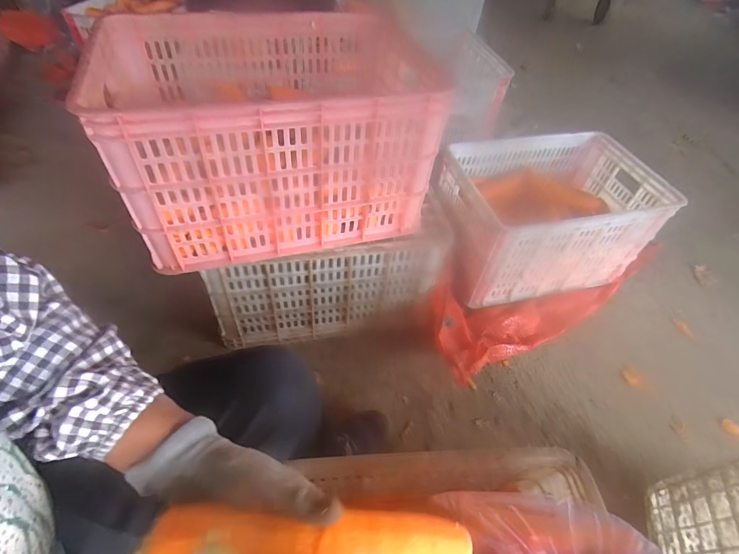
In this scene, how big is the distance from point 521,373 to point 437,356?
21.7 cm

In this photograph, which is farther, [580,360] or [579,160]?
[579,160]

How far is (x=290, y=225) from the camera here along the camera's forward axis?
2.052 ft

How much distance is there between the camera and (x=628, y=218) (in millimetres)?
838

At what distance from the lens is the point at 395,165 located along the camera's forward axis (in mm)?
603

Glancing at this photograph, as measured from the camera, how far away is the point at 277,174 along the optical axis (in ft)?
1.80

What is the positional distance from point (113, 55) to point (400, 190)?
1.666 feet

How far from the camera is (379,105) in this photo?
51.7 cm

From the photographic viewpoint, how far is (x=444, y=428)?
0.78 metres

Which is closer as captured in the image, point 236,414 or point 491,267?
point 236,414

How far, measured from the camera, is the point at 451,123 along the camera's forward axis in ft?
4.05

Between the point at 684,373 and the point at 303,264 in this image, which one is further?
the point at 684,373

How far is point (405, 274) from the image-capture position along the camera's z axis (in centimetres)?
79.5

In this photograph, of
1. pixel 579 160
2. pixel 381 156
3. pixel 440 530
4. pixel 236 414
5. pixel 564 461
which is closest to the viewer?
pixel 440 530

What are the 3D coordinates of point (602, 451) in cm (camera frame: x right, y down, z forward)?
(49.0, 36.6, 80.0)

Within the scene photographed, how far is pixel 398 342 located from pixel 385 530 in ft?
1.86

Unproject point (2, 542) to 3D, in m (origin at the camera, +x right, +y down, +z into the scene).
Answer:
(-0.208, 0.150, 0.216)

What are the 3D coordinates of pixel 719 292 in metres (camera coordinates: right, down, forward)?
(1.001, 0.044, 1.089)

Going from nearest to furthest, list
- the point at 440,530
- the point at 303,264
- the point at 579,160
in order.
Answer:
the point at 440,530 → the point at 303,264 → the point at 579,160

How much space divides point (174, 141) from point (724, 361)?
127.9 centimetres

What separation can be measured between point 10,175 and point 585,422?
181.1cm

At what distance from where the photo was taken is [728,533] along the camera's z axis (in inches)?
21.21

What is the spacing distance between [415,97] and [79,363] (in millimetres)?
482
